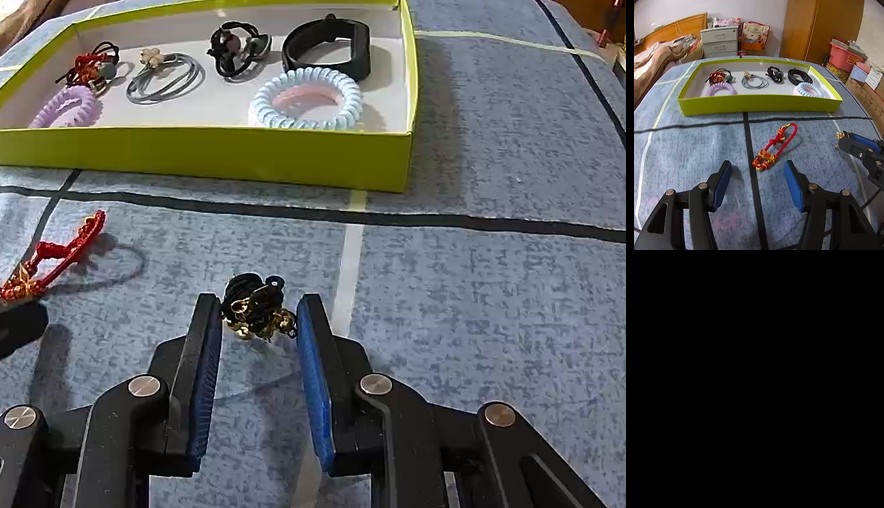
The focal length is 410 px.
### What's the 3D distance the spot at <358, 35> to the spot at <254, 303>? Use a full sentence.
As the crow flies, the spot at <358, 35> to the spot at <254, 303> is 18.0 cm.

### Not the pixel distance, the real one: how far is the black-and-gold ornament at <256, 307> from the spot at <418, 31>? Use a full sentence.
The segment joining the black-and-gold ornament at <256, 307> and the spot at <418, 31> has a length of 23.7 cm.

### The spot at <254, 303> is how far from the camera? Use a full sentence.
The z-distance from the camera to the spot at <254, 303> is 11.7 cm.

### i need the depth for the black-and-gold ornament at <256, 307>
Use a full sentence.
From the viewpoint of this photo, the black-and-gold ornament at <256, 307> is 11.7 cm away.

